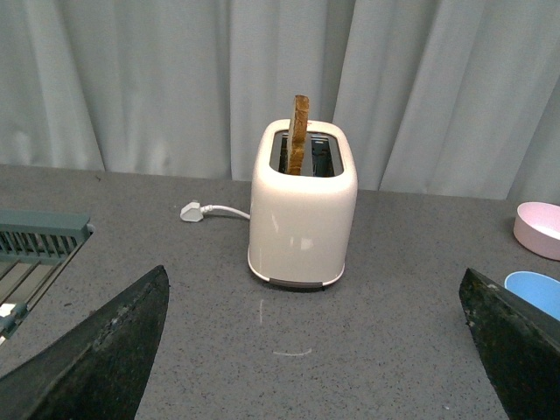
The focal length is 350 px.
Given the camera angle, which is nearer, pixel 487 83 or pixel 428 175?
pixel 487 83

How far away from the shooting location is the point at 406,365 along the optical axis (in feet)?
1.28

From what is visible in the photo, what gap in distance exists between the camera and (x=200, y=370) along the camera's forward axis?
373 millimetres

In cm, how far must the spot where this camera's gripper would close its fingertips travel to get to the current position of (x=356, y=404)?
30.9

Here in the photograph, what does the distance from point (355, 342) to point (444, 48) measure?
47.5cm

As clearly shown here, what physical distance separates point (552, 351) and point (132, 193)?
0.70m

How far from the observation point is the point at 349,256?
21.41 inches

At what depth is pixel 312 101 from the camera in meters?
0.62

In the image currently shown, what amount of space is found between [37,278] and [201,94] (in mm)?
407

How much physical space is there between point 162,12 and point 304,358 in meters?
0.57

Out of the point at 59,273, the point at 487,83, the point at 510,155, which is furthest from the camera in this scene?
the point at 510,155

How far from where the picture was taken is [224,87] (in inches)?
25.13

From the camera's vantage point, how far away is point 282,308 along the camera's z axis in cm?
45.1

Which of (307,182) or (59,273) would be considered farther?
(59,273)

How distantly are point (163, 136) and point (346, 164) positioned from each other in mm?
422

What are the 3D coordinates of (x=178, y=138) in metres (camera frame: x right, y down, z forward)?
(-0.201, -0.153, 0.698)

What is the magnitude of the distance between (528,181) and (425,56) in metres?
0.36

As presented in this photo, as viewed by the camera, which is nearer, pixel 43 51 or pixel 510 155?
pixel 43 51

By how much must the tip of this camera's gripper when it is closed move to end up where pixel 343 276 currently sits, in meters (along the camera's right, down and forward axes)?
(0.083, 0.068, 0.403)

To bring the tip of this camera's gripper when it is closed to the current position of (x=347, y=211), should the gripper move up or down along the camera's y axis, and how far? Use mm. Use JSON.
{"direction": "up", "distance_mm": 26}

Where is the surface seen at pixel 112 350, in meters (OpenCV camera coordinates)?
(-0.034, 0.028, 0.071)

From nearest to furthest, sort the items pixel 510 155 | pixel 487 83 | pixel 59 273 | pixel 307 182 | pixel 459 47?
1. pixel 307 182
2. pixel 59 273
3. pixel 459 47
4. pixel 487 83
5. pixel 510 155

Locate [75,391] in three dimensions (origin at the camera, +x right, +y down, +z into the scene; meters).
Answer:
(-0.036, 0.031, 0.062)

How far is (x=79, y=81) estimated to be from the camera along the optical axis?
63.5 cm

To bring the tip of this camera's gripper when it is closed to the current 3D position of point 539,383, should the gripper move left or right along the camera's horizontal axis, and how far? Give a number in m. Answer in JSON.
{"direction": "right", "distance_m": 0.046}

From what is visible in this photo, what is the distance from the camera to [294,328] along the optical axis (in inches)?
16.75

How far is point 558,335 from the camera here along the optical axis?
0.233 ft
